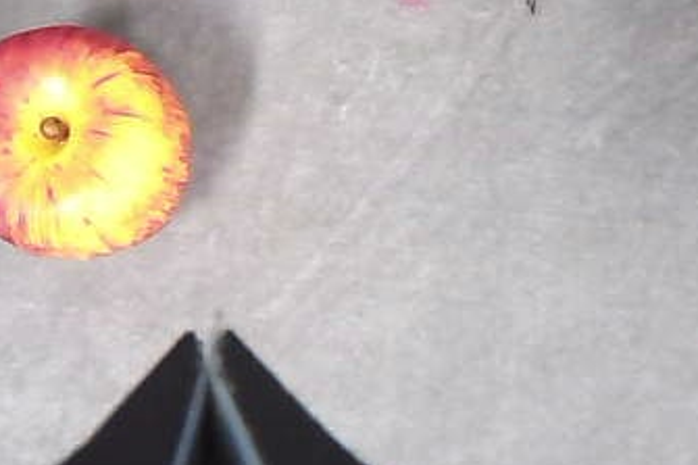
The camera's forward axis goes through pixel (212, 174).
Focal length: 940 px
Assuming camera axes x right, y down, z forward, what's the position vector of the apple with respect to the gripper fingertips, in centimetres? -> (-4.2, -3.6, 15.0)
